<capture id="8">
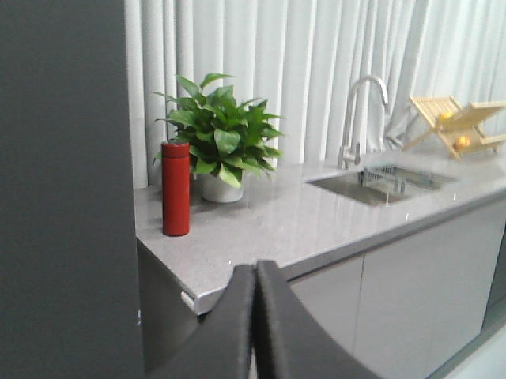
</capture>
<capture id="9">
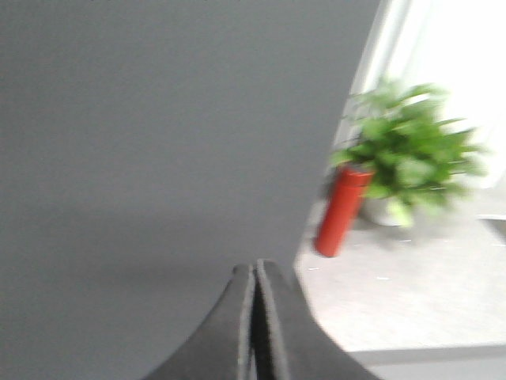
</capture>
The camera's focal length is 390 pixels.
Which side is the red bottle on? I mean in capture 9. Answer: right
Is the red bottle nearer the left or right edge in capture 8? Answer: left
